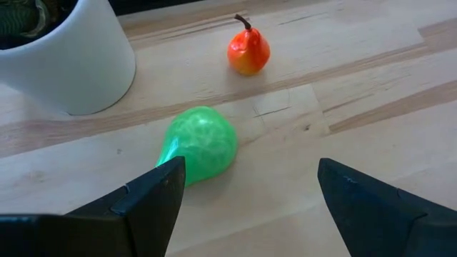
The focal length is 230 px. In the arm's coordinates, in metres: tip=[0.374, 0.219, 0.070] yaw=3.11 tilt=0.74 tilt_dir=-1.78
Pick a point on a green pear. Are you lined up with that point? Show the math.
Green pear: at (198, 145)
Spot straight below the gripper: (233, 186)
Offset right in the picture ≈ -0.025 m
Offset up in the picture ≈ 0.022 m
Picture right, in the arm's axes = (cos(yaw), sin(yaw)) = (cos(3.11), sin(3.11)) = (-1.000, 0.032)
Picture up, in the arm's axes = (-sin(yaw), cos(yaw)) = (-0.032, -1.000)
Move = offset right × picture right + offset up × picture up = -0.025 × (-1.000, 0.032) + 0.022 × (-0.032, -1.000) = (0.024, -0.023) m
New position = tip + move = (0.374, 0.219) + (0.024, -0.023) = (0.398, 0.196) m
Length of the move = √(0.024² + (-0.023)²) = 0.033 m
Lined up (within 0.02 m)? 0.033 ≥ 0.02, so no
